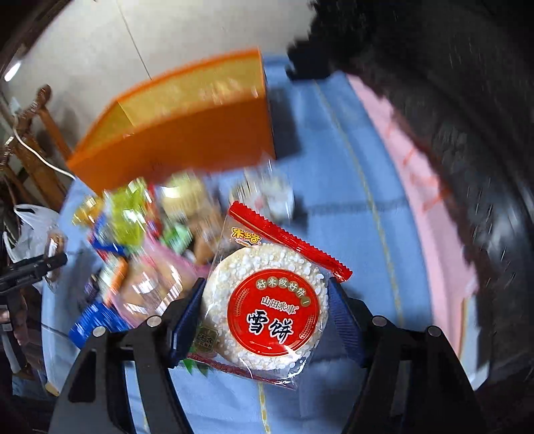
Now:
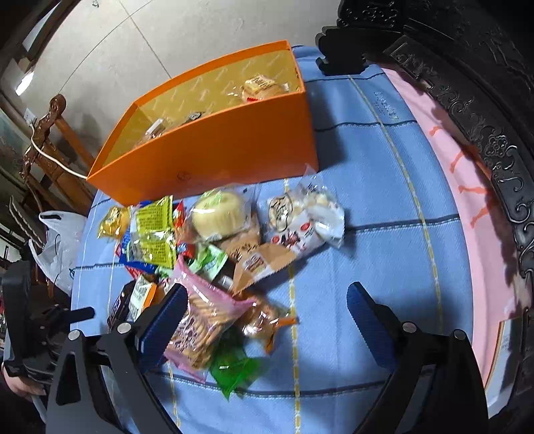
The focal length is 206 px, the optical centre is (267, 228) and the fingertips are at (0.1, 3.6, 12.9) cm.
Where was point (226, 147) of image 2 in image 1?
[195, 137]
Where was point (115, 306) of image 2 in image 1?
[87, 290]
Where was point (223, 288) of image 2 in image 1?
[188, 260]
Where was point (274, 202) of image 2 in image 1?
[234, 186]
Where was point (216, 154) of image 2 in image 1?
[186, 144]
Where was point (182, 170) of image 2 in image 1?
[155, 159]
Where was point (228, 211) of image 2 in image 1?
[192, 192]
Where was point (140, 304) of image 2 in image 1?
[111, 281]
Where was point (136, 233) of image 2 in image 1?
[111, 217]
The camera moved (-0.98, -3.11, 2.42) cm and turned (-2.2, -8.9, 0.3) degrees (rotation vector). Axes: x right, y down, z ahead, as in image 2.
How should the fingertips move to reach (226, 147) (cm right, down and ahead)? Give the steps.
Same point in image 1: (195, 137)
Lens distortion: too large to triangulate
Depth ≈ 20.2 cm
Right of the camera ≈ -4.4 cm
Down from the camera ≈ -8.5 cm
From the fingertips = (right, down, depth) - fingertips = (-4.4, -8.5, 20.2) - (0.1, 3.6, 12.9) = (-4.5, -12.1, 7.3) cm
Is that point where the fingertips would close? no
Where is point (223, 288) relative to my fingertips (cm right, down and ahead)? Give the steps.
Same point in image 1: (188, 260)
Lens distortion: small
With the camera's turn undone = (188, 260) rotated by (2.2, 8.9, -0.3) degrees = (223, 251)
Disparity in y = 251 - 288 = -37 px
Pixels from centre = 251 - 228 = 23 px
Depth = (focal length · move down - pixels from centre · move ahead) / disparity = (206 · (-3.11) - 23 · 2.42) / (-37) = (-640.66 - 55.66) / (-37) = -696.32 / (-37) = 18.8 cm
Right of the camera ≈ -4.2 cm
Down from the camera ≈ 5.8 cm
From the fingertips = (right, down, depth) - fingertips = (-4.2, 5.8, 18.8) - (0.1, 3.6, 12.9) = (-4.3, 2.2, 5.9) cm
Is that point where the fingertips would close? no
